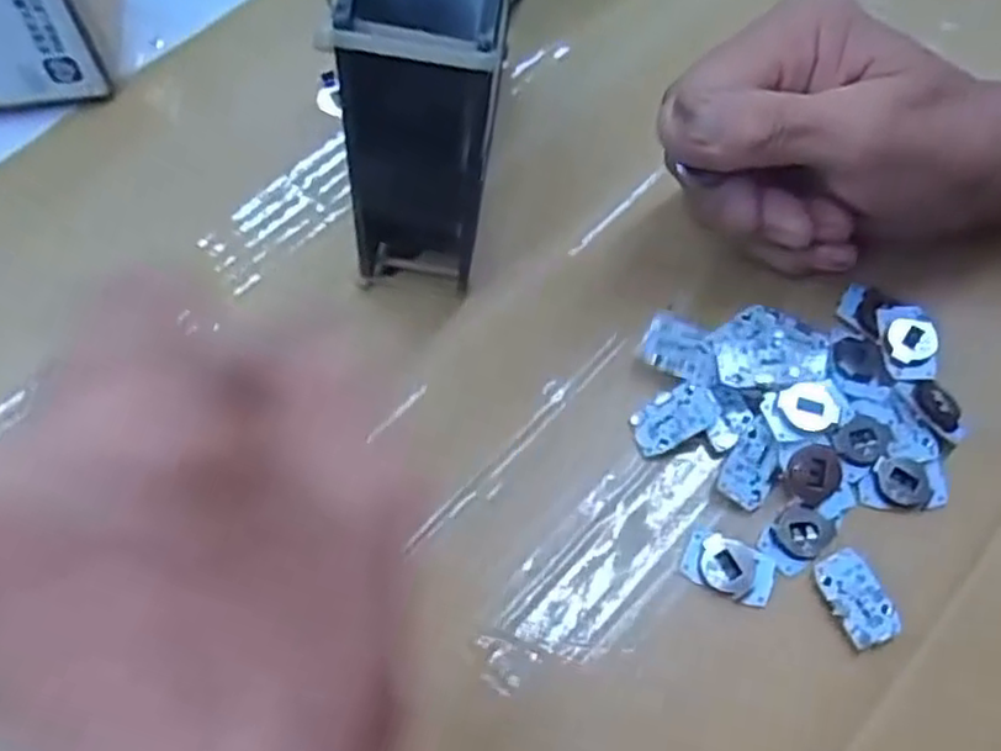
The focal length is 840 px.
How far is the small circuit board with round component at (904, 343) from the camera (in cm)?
30.4
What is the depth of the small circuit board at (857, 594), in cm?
26.9
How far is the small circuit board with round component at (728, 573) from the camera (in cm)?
27.4
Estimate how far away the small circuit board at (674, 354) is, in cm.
29.6
